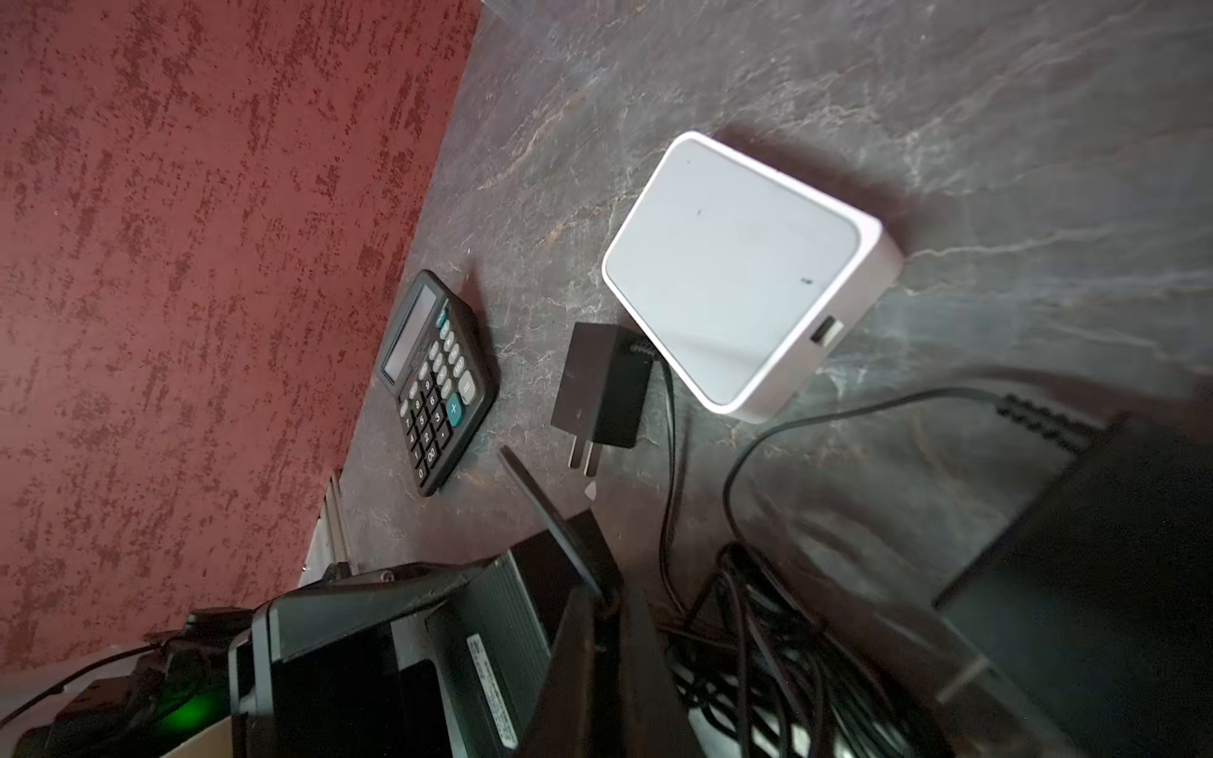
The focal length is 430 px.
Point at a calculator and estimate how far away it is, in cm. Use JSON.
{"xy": [440, 385], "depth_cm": 33.9}
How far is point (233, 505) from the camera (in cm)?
59.9
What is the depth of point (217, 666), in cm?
23.5
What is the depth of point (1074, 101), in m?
0.107
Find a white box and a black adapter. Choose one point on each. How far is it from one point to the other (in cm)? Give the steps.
White box: pixel (747, 266), depth ≈ 14.3 cm
Black adapter: pixel (608, 361), depth ≈ 18.1 cm
Difference in the image plane ≈ 5.4 cm
Depth difference = 18.1 - 14.3 = 3.8 cm
Distance = sqrt(difference in the image plane^2 + depth difference^2) = sqrt(5.4^2 + 3.8^2) = 6.6 cm
